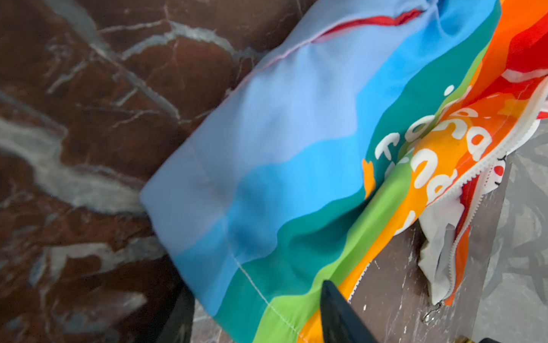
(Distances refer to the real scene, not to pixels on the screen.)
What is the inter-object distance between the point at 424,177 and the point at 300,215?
10.1cm

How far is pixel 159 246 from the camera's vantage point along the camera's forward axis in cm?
8.8

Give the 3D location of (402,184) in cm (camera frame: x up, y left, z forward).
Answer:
(-0.7, -7.6, 16.1)

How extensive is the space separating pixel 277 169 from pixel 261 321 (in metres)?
0.069

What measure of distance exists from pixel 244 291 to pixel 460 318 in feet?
1.827

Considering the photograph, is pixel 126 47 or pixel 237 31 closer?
pixel 126 47

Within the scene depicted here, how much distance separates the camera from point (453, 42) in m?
0.141

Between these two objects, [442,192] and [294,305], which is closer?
[294,305]

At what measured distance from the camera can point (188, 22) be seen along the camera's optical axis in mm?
78

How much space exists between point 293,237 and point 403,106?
0.341ft

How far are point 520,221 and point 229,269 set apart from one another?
82.7cm

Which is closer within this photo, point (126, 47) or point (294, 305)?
point (126, 47)

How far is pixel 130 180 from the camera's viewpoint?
0.252ft

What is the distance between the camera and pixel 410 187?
0.165 m

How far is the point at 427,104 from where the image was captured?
17.0cm

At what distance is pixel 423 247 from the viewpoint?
0.878 feet

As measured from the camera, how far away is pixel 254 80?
87 millimetres

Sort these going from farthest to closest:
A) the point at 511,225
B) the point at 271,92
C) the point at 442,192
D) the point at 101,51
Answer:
the point at 511,225
the point at 442,192
the point at 271,92
the point at 101,51

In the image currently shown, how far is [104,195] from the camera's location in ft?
0.239

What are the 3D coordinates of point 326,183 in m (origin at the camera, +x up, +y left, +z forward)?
(-0.004, -0.022, 0.114)

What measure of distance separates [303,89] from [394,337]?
27.4 centimetres

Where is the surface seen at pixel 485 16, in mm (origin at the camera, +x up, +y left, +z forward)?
(83, -119, 148)

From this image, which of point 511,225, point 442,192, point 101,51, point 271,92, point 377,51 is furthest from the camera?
point 511,225
